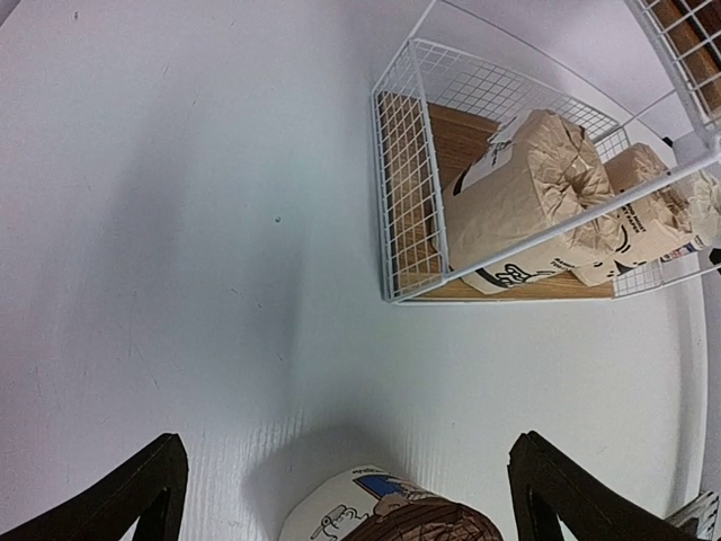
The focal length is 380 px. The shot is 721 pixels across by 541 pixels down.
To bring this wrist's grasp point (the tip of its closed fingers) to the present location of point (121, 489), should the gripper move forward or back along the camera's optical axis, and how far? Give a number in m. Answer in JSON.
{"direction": "back", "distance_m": 0.031}

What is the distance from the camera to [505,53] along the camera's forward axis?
441mm

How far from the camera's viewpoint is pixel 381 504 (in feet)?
0.559

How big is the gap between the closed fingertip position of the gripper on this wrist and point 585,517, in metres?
0.061

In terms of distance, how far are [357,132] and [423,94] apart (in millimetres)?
86

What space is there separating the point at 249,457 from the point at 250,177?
0.660ft

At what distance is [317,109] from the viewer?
31.5cm

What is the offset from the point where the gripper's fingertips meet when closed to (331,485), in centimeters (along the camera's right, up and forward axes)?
(-1.2, -9.4, 13.4)

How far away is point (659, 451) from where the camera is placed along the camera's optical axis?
0.373 m

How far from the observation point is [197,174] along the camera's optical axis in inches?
10.49

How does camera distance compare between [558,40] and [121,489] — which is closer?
[121,489]

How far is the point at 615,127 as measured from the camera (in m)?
0.367

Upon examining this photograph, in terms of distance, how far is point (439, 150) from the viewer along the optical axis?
333 mm

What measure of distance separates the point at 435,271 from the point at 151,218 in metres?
0.217

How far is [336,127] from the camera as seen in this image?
1.036ft

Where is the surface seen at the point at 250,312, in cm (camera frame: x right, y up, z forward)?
(-6.8, -3.3, 25.6)

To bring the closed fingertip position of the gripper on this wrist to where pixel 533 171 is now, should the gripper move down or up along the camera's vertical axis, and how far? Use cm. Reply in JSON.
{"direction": "up", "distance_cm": 10.5}

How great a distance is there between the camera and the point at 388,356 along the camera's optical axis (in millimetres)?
281

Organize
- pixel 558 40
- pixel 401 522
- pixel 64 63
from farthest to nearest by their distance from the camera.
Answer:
1. pixel 558 40
2. pixel 64 63
3. pixel 401 522

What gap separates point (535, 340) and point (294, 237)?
242mm

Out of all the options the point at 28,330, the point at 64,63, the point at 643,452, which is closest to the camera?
the point at 28,330

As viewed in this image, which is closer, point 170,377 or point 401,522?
point 401,522

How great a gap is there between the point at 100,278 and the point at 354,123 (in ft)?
0.790

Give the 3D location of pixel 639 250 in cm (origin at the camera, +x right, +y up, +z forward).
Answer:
(25.7, 1.2, 27.4)

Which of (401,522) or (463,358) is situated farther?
(463,358)

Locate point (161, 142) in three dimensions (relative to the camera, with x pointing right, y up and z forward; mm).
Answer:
(-145, 93, 262)

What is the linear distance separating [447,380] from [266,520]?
175mm
